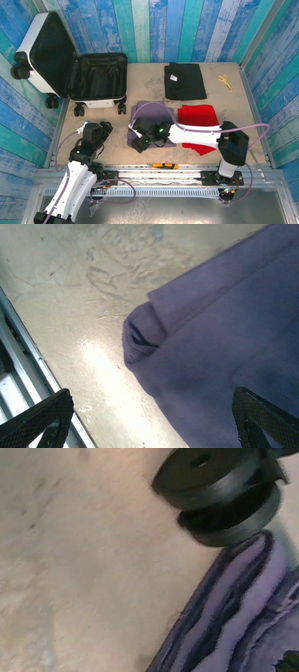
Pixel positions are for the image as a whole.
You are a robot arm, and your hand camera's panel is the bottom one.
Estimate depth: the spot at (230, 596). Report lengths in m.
0.279 m
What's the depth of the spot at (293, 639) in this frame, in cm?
27.3 cm
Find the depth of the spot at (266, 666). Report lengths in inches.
10.3 in
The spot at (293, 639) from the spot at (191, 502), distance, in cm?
10.8 cm
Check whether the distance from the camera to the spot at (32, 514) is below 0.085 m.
no
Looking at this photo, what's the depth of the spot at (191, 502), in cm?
22.9 cm
